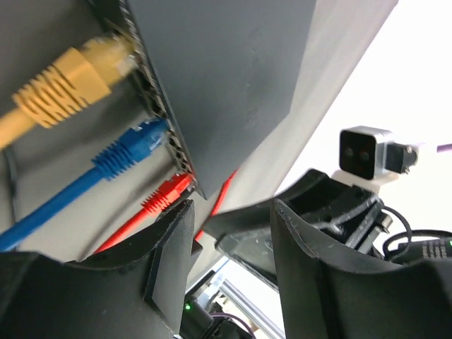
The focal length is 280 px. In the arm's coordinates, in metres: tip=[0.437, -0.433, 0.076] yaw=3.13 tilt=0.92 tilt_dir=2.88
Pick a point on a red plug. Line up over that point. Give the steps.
Red plug: pixel (166, 198)
Where the gripper would land: (176, 167)
Gap right in the picture ≈ -0.015 m
Gap up in the picture ≈ -0.016 m
Picture right, in the arm's axes = (cos(yaw), sin(yaw)) = (cos(3.13), sin(3.13)) = (-1.000, 0.012)
Picture up, in the arm's axes = (-sin(yaw), cos(yaw)) = (-0.012, -1.000)
Move = gap right × picture right + gap up × picture up = -0.015 × (-1.000, 0.012) + (-0.016) × (-0.012, -1.000) = (0.015, 0.016) m
New position = tip + move = (0.437, -0.433) + (0.015, 0.016) = (0.452, -0.417) m
Length of the move = √(0.015² + 0.016²) = 0.022 m
Lined up already (within 0.02 m)? 0.022 ≥ 0.02, so no
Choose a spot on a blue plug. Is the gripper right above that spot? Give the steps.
Blue plug: pixel (134, 145)
Where the gripper would land: (176, 167)
Gap right in the picture ≈ -0.017 m
Gap up in the picture ≈ 0.045 m
Picture right, in the arm's axes = (cos(yaw), sin(yaw)) = (cos(3.13), sin(3.13)) = (-1.000, 0.012)
Picture up, in the arm's axes = (-sin(yaw), cos(yaw)) = (-0.012, -1.000)
Move = gap right × picture right + gap up × picture up = -0.017 × (-1.000, 0.012) + 0.045 × (-0.012, -1.000) = (0.016, -0.045) m
New position = tip + move = (0.437, -0.433) + (0.016, -0.045) = (0.453, -0.478) m
Length of the move = √(0.016² + (-0.045)²) = 0.048 m
Lined up (within 0.02 m)? 0.048 ≥ 0.02, so no
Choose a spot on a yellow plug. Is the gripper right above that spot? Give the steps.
Yellow plug: pixel (74, 81)
Where the gripper would land: (176, 167)
Gap right in the picture ≈ -0.023 m
Gap up in the picture ≈ 0.085 m
Picture right, in the arm's axes = (cos(yaw), sin(yaw)) = (cos(3.13), sin(3.13)) = (-1.000, 0.012)
Picture up, in the arm's axes = (-sin(yaw), cos(yaw)) = (-0.012, -1.000)
Move = gap right × picture right + gap up × picture up = -0.023 × (-1.000, 0.012) + 0.085 × (-0.012, -1.000) = (0.022, -0.085) m
New position = tip + move = (0.437, -0.433) + (0.022, -0.085) = (0.459, -0.518) m
Length of the move = √(0.022² + (-0.085)²) = 0.088 m
Lined up (within 0.02 m)? 0.088 ≥ 0.02, so no
